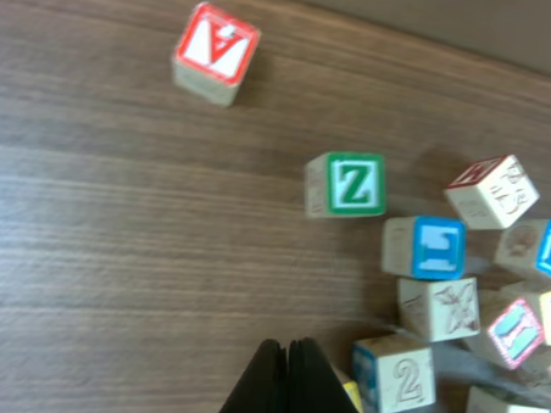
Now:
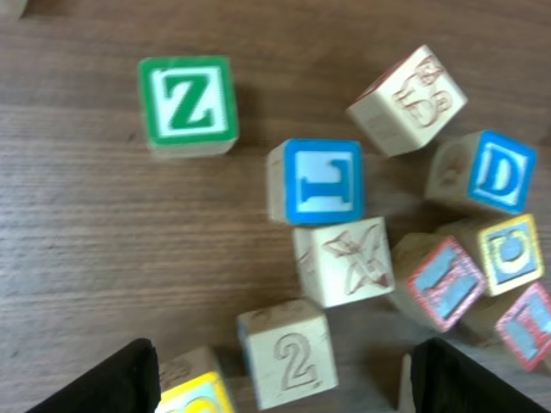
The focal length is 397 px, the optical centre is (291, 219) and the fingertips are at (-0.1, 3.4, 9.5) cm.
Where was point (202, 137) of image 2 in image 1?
[361, 210]
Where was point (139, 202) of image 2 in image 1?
[292, 248]
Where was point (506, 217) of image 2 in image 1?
out of view
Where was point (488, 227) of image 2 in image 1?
[547, 291]
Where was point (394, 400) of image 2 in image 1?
out of view
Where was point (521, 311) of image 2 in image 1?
out of view
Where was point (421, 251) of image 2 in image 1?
[496, 305]
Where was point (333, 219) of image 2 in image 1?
[442, 276]
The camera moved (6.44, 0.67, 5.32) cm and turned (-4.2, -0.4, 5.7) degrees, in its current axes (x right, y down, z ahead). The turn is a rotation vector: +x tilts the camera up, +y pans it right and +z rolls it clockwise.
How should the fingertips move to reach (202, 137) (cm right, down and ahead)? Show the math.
Same point in image 1: (361, 210)
Lens distortion: small
Corrected for the turn = (361, 210) rotated by (4.2, 0.4, -5.7) degrees = (362, 174)
Parallax in x = 362 − 202 = 160 px
Pixels from centre = 362 − 291 = 71 px
Depth = (focal length × move right − pixels from centre × move ahead) / parallax = (397 × 6.44 − 71 × 5.32) / 160 = (2556.68 − 377.72) / 160 = 2178.96 / 160 = 13.6 cm
Right of the camera = (x − centre x) × depth / focal length = (202 − 291) × 13.6 / 397 = -3.0 cm
Down from the camera = (y − centre y) × depth / focal length = (137 − 219) × 13.6 / 397 = -2.8 cm
From the fingertips = (right, down, depth) − fingertips = (-3.0, -2.8, 13.6) − (-0.1, 3.4, 9.5) = (-2.9, -6.2, 4.1) cm
Is that point where the fingertips would close? no
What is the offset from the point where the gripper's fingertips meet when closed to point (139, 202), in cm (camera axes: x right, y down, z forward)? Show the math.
Same point in image 1: (292, 248)
Lens distortion: small
Corrected for the turn = (292, 248) rotated by (4.2, 0.4, -5.7) degrees = (296, 219)
Parallax in x = 296 − 139 = 157 px
Pixels from centre = 296 − 291 = 5 px
Depth = (focal length × move right − pixels from centre × move ahead) / parallax = (397 × 6.44 − 5 × 5.32) / 157 = (2556.68 − 26.6) / 157 = 2530.08 / 157 = 16.1 cm
Right of the camera = (x − centre x) × depth / focal length = (139 − 291) × 16.1 / 397 = -6.2 cm
Down from the camera = (y − centre y) × depth / focal length = (202 − 219) × 16.1 / 397 = -0.7 cm
From the fingertips = (right, down, depth) − fingertips = (-6.2, -0.7, 16.1) − (-0.1, 3.4, 9.5) = (-6.1, -4.1, 6.6) cm
Is that point where the fingertips would close? no
